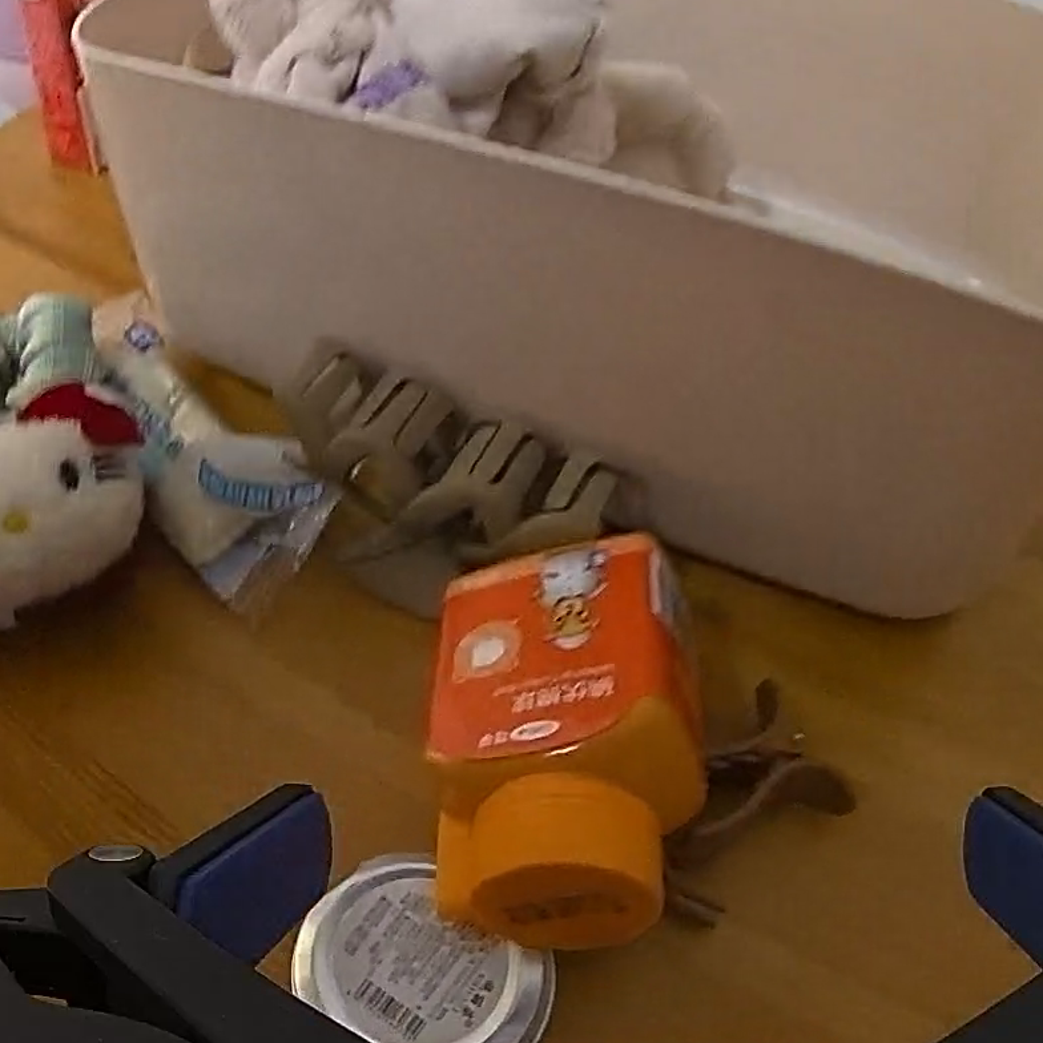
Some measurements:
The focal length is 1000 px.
(1) will need to grip the orange bottle, how wide is it
Solution: 2 inches
(2) Give me a length estimate for the orange bottle.
Solution: 3 inches
(3) please estimate depth for the orange bottle
Solution: 7 inches
(4) Say the depth of the round tin located at [442, 997].
Solution: 7 inches
